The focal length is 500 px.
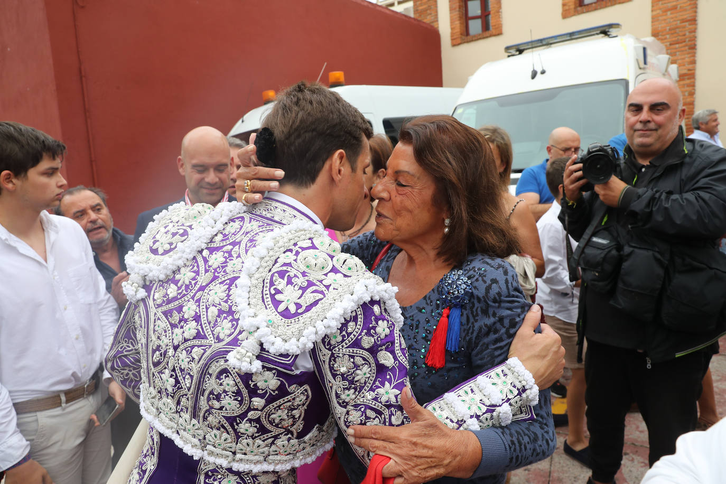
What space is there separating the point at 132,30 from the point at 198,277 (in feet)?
22.1

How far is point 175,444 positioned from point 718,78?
12655 millimetres

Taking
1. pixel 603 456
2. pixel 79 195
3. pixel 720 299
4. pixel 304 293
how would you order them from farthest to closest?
pixel 79 195, pixel 603 456, pixel 720 299, pixel 304 293

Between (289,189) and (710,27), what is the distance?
1234 centimetres

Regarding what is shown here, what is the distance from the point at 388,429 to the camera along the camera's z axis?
1.17 metres

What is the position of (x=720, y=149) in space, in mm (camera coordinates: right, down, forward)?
(1799, -464, 2541)

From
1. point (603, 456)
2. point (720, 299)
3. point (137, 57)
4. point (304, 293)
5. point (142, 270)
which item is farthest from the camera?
point (137, 57)

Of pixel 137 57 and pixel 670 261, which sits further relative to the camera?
pixel 137 57

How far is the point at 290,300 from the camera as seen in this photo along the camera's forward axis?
45.2 inches

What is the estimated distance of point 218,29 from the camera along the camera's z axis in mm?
7812

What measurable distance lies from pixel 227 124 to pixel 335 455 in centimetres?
720

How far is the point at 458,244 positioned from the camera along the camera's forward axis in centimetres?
167

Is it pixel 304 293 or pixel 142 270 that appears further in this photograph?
pixel 142 270

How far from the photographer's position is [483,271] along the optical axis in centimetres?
155

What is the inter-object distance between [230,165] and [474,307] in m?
2.70

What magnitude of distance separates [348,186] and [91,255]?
1.82 meters

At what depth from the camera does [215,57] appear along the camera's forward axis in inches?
307

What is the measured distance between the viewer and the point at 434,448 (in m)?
1.21

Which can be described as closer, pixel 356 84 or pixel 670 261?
pixel 670 261

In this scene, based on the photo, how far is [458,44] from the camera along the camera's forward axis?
13.4 metres

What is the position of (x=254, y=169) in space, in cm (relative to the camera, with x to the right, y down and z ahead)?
(-31, -21, 144)

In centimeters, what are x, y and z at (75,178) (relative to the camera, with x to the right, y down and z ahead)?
(-349, -77, 613)

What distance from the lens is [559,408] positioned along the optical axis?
13.4ft
